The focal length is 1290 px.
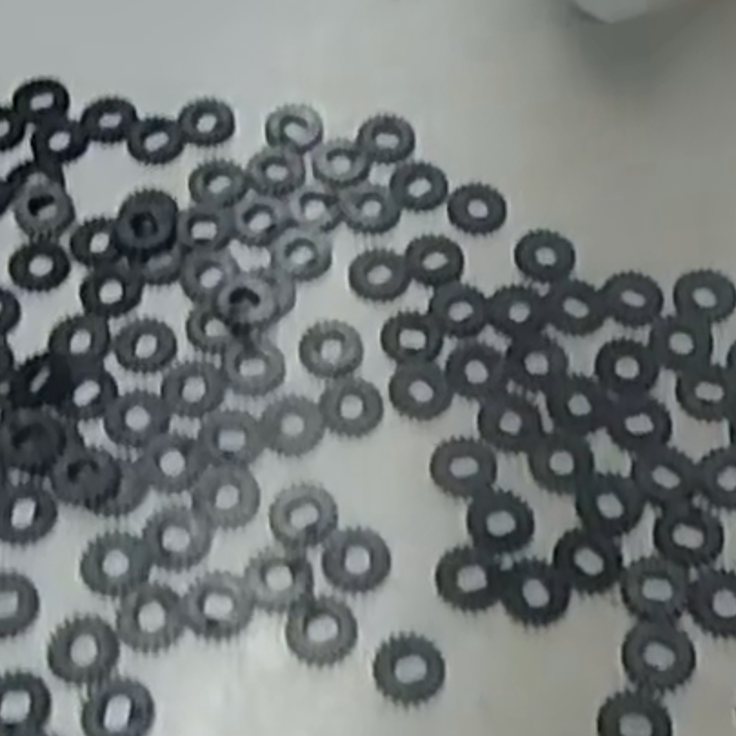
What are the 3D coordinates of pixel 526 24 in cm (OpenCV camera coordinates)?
(3.1, -6.8, 25.2)

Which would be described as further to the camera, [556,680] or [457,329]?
[457,329]

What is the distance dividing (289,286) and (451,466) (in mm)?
44

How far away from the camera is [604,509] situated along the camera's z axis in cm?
20.7

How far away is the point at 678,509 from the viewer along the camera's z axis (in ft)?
0.676

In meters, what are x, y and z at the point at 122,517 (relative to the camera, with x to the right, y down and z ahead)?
(-0.039, 0.024, 0.205)

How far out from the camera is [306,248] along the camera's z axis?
0.754 feet

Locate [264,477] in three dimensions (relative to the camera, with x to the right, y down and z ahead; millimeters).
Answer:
(-17, 18, 209)

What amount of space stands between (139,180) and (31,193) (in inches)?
0.77

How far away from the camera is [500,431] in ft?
0.700

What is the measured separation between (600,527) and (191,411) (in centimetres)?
6.9

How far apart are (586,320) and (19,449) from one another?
0.322 feet

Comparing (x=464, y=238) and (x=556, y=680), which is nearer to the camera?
(x=556, y=680)

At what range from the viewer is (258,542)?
20.3 cm

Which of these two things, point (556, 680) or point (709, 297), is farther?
point (709, 297)

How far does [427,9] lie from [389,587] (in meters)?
0.122

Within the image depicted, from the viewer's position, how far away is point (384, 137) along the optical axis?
24.2 centimetres

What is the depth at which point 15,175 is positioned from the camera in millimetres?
235

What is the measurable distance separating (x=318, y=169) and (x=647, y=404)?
0.244 feet

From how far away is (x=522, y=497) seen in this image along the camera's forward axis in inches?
8.18

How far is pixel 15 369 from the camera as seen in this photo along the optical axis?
21.7 cm
